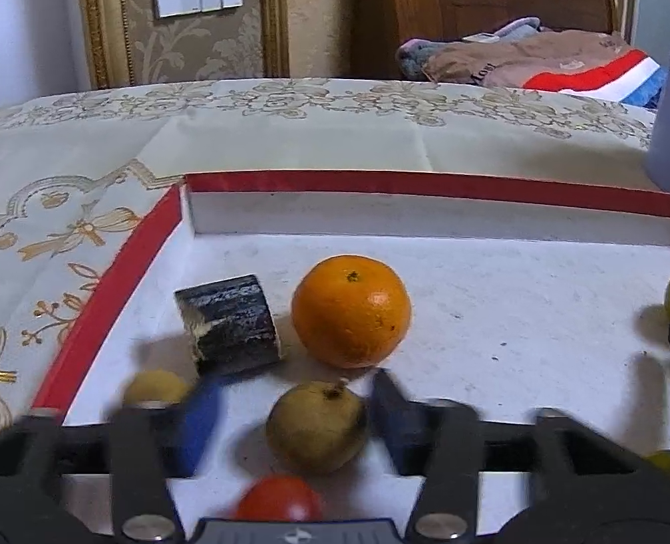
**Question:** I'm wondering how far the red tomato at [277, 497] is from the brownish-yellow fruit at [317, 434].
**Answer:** 0.024 m.

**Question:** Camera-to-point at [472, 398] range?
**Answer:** 0.174 m.

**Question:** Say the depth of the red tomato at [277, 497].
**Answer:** 0.117 m.

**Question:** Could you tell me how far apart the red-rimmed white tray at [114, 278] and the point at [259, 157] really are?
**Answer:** 0.186 m.

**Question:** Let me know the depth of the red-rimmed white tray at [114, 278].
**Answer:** 0.176 m.

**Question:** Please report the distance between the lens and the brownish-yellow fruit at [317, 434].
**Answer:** 0.136 m.

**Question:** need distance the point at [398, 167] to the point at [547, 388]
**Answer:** 0.199 m.

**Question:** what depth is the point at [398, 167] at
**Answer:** 0.334 m.

